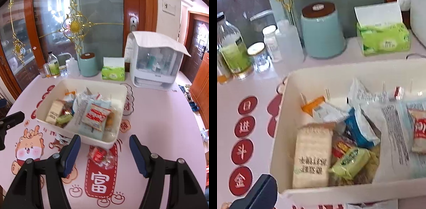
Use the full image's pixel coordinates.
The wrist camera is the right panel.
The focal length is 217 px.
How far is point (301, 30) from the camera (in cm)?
53.1
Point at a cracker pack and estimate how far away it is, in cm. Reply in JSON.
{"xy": [313, 157], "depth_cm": 33.0}
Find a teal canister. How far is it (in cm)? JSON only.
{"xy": [323, 31], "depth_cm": 50.0}
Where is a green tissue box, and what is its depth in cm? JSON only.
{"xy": [383, 38], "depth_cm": 51.8}
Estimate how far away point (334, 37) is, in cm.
52.5
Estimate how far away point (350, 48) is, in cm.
58.7
